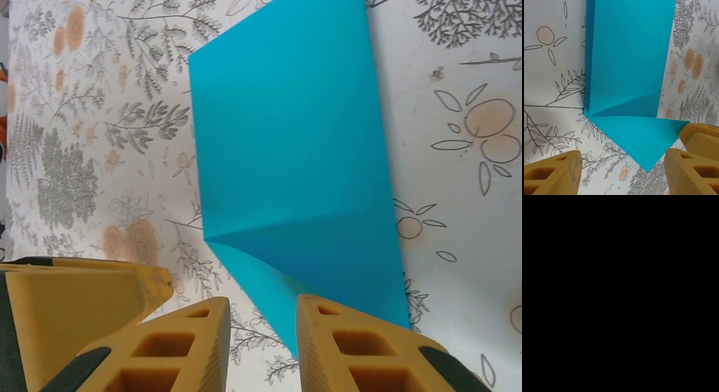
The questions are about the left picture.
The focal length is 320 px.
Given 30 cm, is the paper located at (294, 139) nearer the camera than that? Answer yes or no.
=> yes
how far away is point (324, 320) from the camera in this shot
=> 7.6 cm
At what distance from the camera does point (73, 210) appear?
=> 30.4 cm
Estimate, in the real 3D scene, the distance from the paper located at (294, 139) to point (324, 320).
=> 8.4 cm
